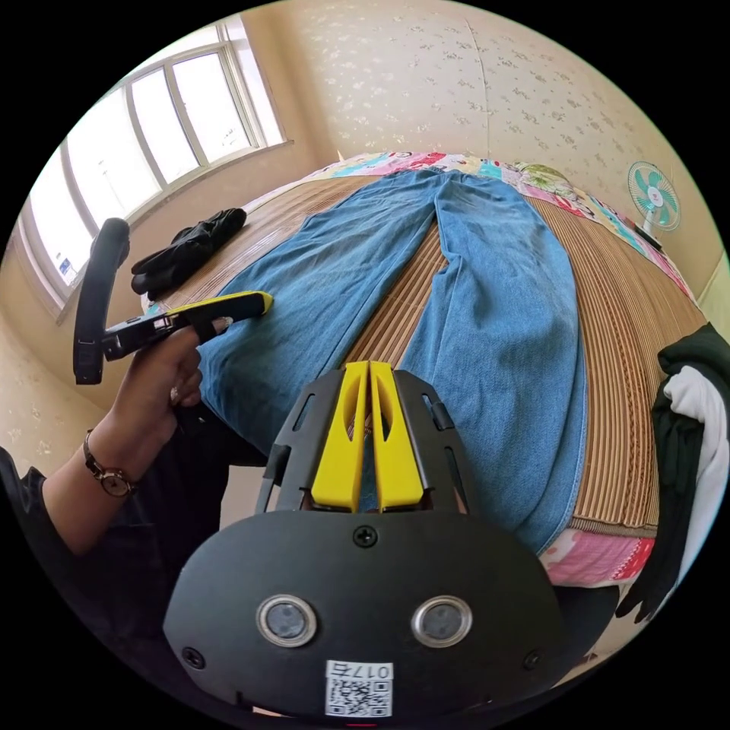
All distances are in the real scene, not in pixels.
(1) The spot at (211, 262) from the spot at (493, 327), distance?
Solution: Roughly 602 mm in a straight line.
(2) Report the depth value at the spot at (247, 373).
Solution: The depth is 203 mm.
(3) Depth check: which is nearer the camera, the spot at (211, 262) or the spot at (293, 312)?
Solution: I'd say the spot at (293, 312).
(4) Range to the spot at (493, 327)?
Solution: Looks like 166 mm.
